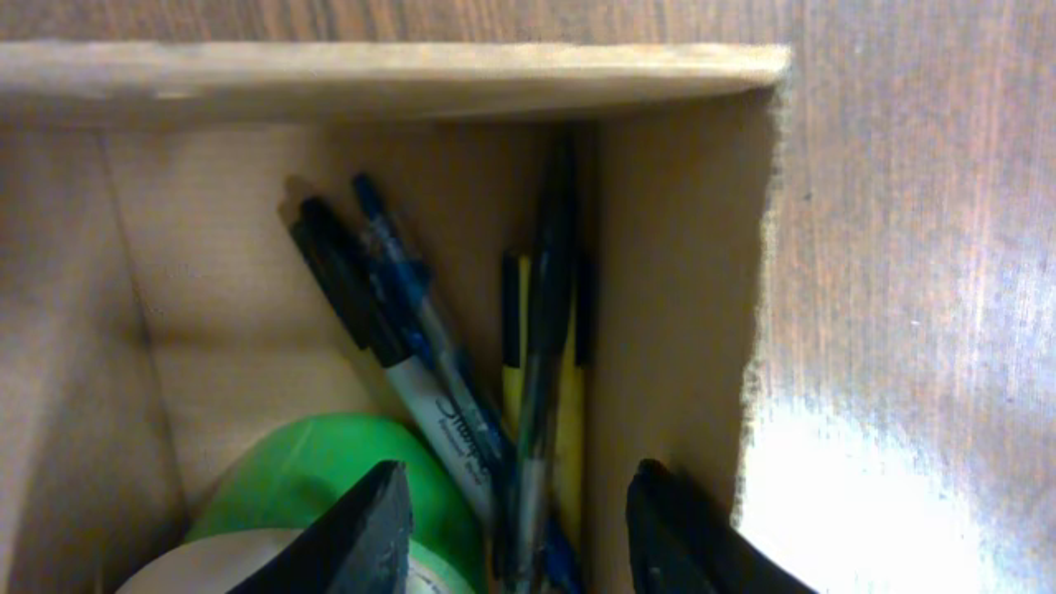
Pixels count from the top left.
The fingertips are 7.6 cm off the tabletop.
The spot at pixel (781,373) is 0.0 cm above the tabletop.
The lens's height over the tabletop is 15.6 cm.
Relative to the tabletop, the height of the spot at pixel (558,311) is 1.6 cm.
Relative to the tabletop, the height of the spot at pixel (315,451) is 2.1 cm.
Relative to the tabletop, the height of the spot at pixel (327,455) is 2.3 cm.
